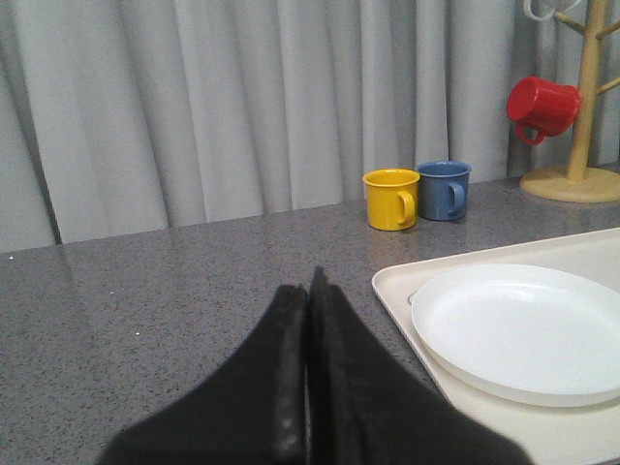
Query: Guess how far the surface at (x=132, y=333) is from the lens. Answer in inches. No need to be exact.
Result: 19
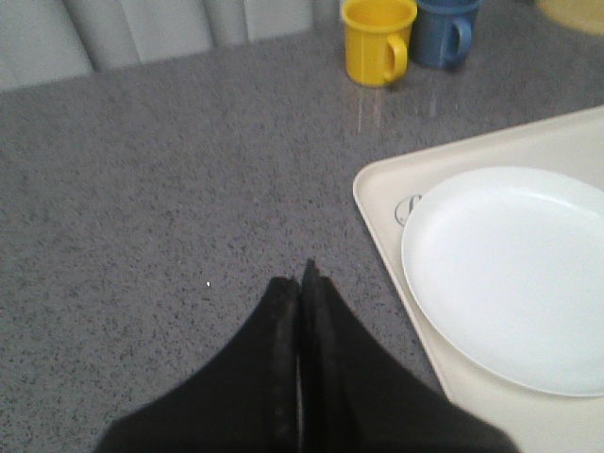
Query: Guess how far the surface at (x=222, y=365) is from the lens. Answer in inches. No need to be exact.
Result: 3
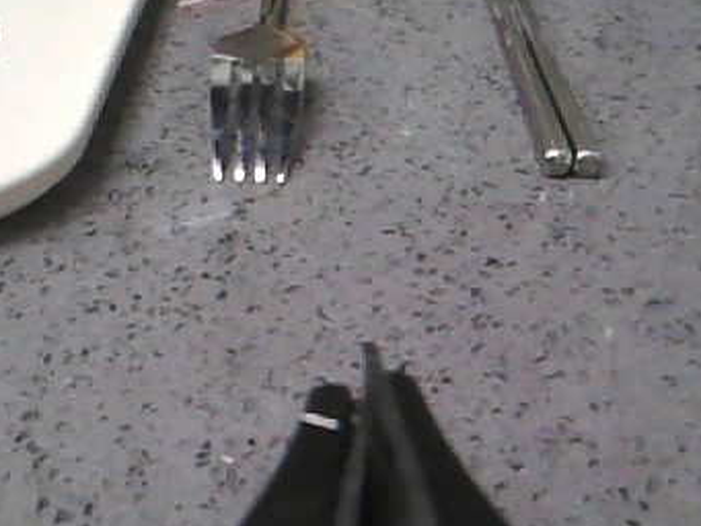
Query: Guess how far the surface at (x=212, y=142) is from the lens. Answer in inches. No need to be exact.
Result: 9
